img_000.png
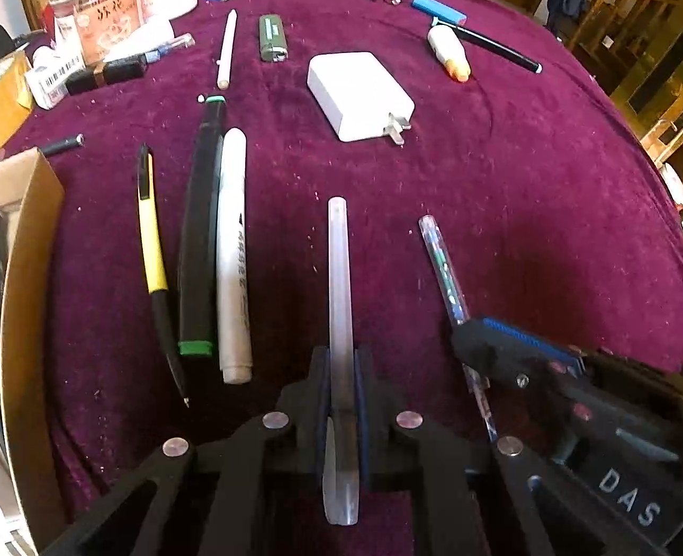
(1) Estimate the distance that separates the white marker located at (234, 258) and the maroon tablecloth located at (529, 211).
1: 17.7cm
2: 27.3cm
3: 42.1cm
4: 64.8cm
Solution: 1
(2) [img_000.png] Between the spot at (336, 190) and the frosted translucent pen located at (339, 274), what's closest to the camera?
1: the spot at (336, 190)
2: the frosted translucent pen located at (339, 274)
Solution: 2
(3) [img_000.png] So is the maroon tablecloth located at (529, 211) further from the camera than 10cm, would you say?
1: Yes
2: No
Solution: 1
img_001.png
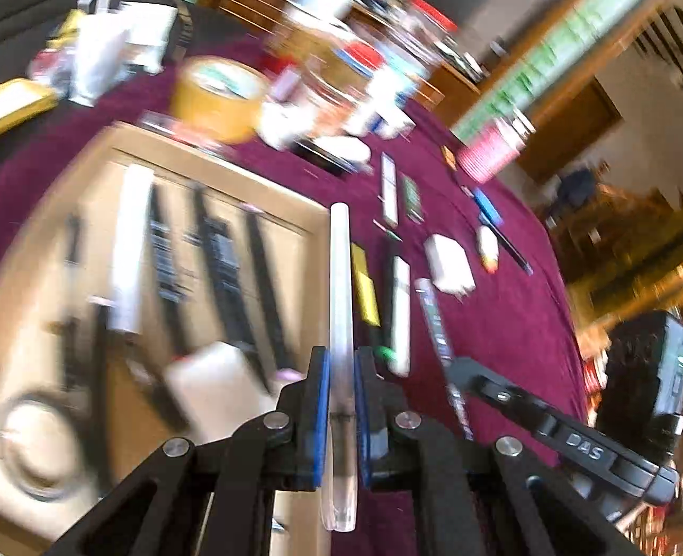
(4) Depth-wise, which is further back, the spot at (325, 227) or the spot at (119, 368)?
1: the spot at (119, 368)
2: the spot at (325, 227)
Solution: 2
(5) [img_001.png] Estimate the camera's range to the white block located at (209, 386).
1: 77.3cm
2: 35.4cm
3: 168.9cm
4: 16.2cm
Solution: 4
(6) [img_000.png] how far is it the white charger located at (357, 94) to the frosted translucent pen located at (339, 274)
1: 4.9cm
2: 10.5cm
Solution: 2
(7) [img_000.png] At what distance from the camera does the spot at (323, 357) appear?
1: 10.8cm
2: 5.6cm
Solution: 1
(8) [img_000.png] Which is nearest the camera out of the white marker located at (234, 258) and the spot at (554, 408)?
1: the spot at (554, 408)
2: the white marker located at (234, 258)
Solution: 1
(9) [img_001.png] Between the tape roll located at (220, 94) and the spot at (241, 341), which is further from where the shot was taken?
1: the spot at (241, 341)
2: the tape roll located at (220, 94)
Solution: 2
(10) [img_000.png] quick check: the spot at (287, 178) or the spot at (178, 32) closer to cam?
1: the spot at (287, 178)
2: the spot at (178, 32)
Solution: 1
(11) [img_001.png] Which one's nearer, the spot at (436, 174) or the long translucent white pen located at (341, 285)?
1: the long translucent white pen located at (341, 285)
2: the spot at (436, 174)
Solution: 1
